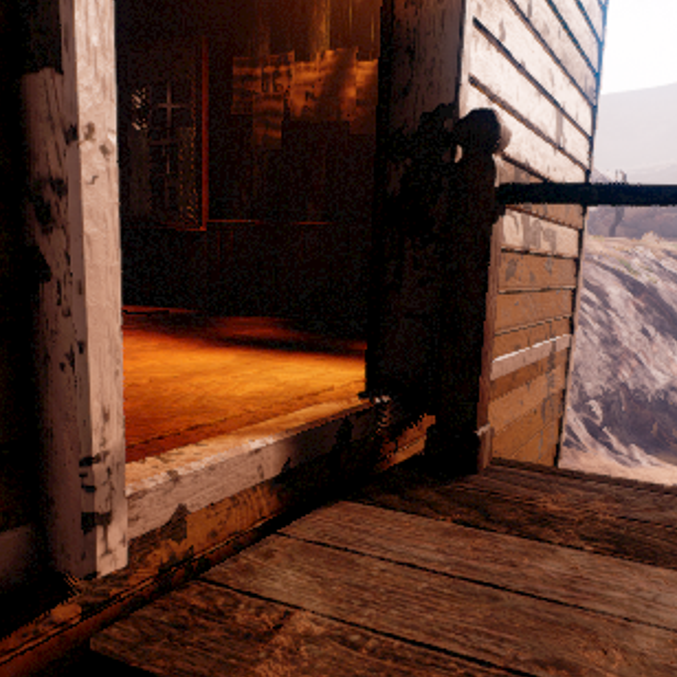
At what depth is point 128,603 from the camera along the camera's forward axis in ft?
4.77

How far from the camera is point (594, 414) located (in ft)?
71.9

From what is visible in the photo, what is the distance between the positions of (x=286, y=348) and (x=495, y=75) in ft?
6.59

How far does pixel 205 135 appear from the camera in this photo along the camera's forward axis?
6.89 m

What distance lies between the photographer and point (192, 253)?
7.09 metres

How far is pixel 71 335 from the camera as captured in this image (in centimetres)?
116

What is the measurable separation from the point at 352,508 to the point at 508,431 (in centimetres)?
234

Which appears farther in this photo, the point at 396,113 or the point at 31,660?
the point at 396,113

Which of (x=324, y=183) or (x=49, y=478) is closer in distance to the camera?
(x=49, y=478)

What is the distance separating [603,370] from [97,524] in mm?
23893

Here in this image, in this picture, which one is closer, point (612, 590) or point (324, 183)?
point (612, 590)

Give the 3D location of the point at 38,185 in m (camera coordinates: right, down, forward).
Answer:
(-0.47, -0.23, 1.16)

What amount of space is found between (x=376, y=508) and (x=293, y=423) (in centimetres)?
34

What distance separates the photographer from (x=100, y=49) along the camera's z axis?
1.16 meters

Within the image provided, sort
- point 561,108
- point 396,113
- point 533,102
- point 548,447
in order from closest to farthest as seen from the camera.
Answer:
point 396,113 < point 533,102 < point 561,108 < point 548,447

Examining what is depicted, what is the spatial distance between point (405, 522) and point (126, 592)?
2.52 ft

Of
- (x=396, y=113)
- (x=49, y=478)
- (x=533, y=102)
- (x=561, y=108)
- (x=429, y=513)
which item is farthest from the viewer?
(x=561, y=108)

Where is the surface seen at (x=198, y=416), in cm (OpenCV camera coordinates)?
(-48, 29, 248)

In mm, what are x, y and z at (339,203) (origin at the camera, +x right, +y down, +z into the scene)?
(32, -1140, 6307)

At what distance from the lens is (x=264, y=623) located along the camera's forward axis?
1.32 meters

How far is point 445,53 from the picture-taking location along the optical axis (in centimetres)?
252

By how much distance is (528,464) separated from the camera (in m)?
2.47

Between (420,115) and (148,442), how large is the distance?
147 centimetres
